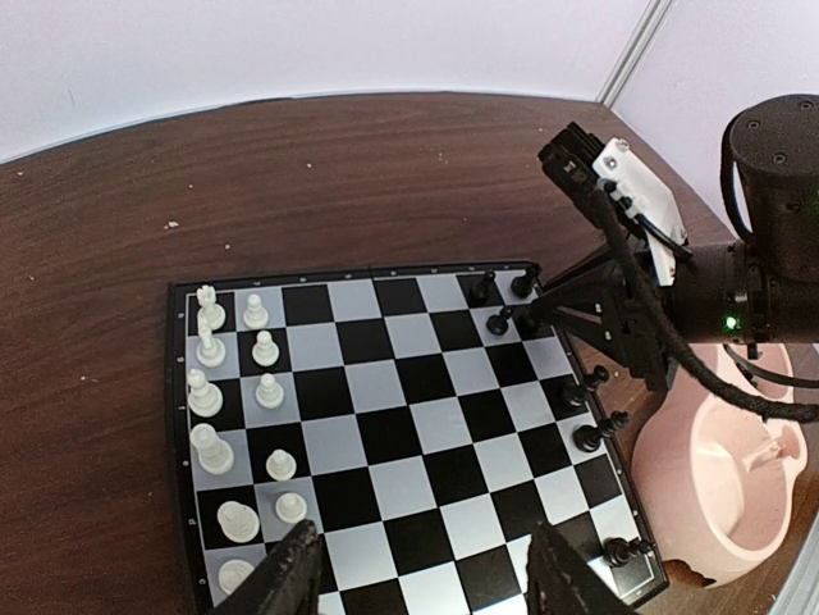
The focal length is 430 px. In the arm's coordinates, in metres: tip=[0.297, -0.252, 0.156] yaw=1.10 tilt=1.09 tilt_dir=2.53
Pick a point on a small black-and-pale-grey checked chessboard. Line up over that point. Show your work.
Small black-and-pale-grey checked chessboard: at (425, 426)
Spot straight below the gripper: (362, 570)
Error right in the picture ≈ 0.033 m
Error up in the picture ≈ 0.085 m
Picture right, in the arm's axes = (cos(yaw), sin(yaw)) = (cos(1.10), sin(1.10)) = (0.454, 0.891)
Picture up, in the arm's axes = (-sin(yaw), cos(yaw)) = (-0.891, 0.454)
Move = error right * picture right + error up * picture up = 0.033 * (0.454, 0.891) + 0.085 * (-0.891, 0.454) = (-0.061, 0.068) m
Target = tip + move = (0.297, -0.252) + (-0.061, 0.068) = (0.236, -0.184) m
Distance to move = sqrt((-0.061)^2 + 0.068^2) = 0.091 m
Lined up already (within 0.02 m)? 0.091 >= 0.02, so no
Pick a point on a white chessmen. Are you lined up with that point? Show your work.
White chessmen: at (214, 451)
Spot straight below the gripper: (362, 570)
Error right in the picture ≈ -0.079 m
Error up in the picture ≈ 0.047 m
Picture right, in the arm's axes = (cos(yaw), sin(yaw)) = (cos(1.10), sin(1.10)) = (0.454, 0.891)
Picture up, in the arm's axes = (-sin(yaw), cos(yaw)) = (-0.891, 0.454)
Move = error right * picture right + error up * picture up = -0.079 * (0.454, 0.891) + 0.047 * (-0.891, 0.454) = (-0.078, -0.049) m
Target = tip + move = (0.297, -0.252) + (-0.078, -0.049) = (0.219, -0.301) m
Distance to move = sqrt((-0.078)^2 + (-0.049)^2) = 0.092 m
Lined up (within 0.02 m)? 0.092 >= 0.02, so no
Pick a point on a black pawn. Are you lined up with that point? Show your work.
Black pawn: at (525, 282)
Spot straight below the gripper: (362, 570)
Error right in the picture ≈ 0.109 m
Error up in the picture ≈ 0.206 m
Picture right, in the arm's axes = (cos(yaw), sin(yaw)) = (cos(1.10), sin(1.10)) = (0.454, 0.891)
Picture up, in the arm's axes = (-sin(yaw), cos(yaw)) = (-0.891, 0.454)
Move = error right * picture right + error up * picture up = 0.109 * (0.454, 0.891) + 0.206 * (-0.891, 0.454) = (-0.134, 0.191) m
Target = tip + move = (0.297, -0.252) + (-0.134, 0.191) = (0.163, -0.061) m
Distance to move = sqrt((-0.134)^2 + 0.191^2) = 0.233 m
Lined up (within 0.02 m)? 0.233 >= 0.02, so no
